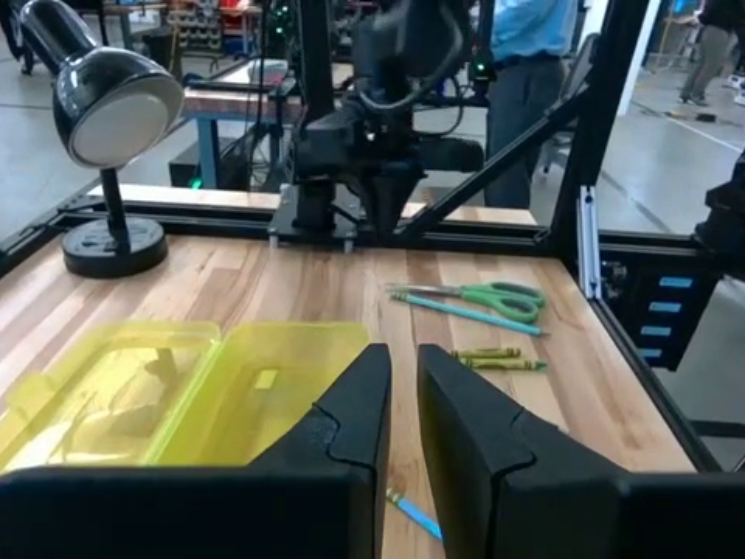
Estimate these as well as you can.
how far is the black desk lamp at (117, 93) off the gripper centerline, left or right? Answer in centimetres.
left: 23.2 cm
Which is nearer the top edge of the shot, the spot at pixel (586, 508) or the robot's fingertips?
the robot's fingertips
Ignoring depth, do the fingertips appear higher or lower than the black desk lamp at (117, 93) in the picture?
lower
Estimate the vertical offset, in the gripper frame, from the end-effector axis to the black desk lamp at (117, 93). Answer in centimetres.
up: 6.3 cm
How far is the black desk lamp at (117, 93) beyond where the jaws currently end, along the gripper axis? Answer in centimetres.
37.9 cm
